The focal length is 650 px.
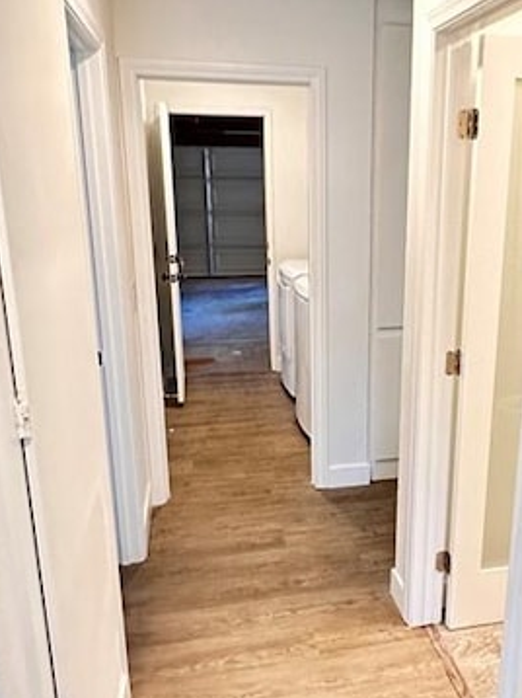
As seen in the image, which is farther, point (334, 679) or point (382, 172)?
point (382, 172)

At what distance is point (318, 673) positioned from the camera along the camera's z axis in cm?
211

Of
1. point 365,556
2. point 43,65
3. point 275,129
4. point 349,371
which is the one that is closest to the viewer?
point 43,65

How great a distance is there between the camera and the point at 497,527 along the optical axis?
2.18 metres

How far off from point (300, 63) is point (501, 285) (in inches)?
58.2

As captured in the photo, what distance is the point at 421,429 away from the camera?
211 centimetres

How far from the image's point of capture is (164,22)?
9.15 ft

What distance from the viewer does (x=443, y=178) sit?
189cm

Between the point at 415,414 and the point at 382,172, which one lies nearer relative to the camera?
the point at 415,414

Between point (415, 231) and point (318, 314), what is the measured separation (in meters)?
1.12

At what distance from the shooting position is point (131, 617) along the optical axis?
2.48 meters

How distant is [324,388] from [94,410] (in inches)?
65.8

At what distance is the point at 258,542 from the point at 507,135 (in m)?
1.97

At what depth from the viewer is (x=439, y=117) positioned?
1879 mm

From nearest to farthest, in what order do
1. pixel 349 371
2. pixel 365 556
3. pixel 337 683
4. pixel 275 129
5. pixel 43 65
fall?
pixel 43 65 → pixel 337 683 → pixel 365 556 → pixel 349 371 → pixel 275 129

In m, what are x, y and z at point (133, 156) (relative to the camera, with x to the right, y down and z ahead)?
(-0.50, -0.80, 2.87)

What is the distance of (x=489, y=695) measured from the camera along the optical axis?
195 centimetres

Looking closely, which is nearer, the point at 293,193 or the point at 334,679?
the point at 334,679

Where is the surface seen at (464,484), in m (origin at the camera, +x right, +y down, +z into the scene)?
(0.70, 0.46, 2.09)

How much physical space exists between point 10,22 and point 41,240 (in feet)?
1.19

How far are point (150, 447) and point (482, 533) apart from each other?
1643 mm

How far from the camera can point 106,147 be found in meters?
2.45

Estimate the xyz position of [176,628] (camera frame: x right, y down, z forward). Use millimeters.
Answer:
(-274, 1000, 2389)
